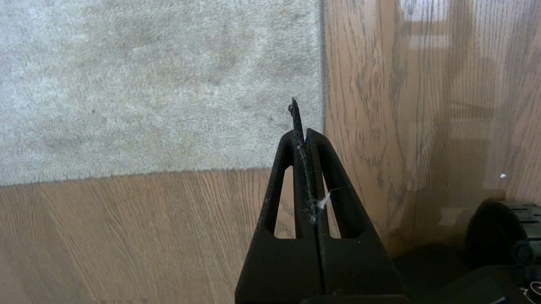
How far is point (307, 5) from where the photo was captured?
15.85 inches

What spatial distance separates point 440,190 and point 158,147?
449mm

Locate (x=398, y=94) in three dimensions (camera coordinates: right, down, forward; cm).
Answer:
(18.1, -8.1, 45.4)

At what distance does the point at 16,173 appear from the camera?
1.756ft

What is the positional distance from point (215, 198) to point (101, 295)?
1.125 ft

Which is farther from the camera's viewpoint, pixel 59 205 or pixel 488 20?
pixel 59 205

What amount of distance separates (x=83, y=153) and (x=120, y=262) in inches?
8.98

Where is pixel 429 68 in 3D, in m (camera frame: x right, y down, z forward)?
(0.217, -0.114, 0.437)

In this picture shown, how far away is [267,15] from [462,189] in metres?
0.40

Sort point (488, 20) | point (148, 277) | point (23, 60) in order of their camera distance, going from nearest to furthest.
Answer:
point (488, 20) → point (23, 60) → point (148, 277)

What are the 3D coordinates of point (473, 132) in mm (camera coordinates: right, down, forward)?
(300, -29, 470)

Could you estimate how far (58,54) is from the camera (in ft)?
1.47

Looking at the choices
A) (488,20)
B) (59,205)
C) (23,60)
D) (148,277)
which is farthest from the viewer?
(148,277)

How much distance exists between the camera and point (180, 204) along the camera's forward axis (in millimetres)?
544

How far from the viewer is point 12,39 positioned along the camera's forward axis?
443 millimetres

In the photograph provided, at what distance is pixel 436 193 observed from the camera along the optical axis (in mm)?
515

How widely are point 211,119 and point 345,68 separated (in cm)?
20.1

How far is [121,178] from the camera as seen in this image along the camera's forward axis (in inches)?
20.88

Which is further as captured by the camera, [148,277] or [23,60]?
[148,277]

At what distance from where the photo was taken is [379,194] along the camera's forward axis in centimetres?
52.2

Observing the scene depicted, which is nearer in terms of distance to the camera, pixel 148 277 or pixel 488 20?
pixel 488 20

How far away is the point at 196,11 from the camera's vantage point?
0.41 meters

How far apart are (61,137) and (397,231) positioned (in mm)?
565
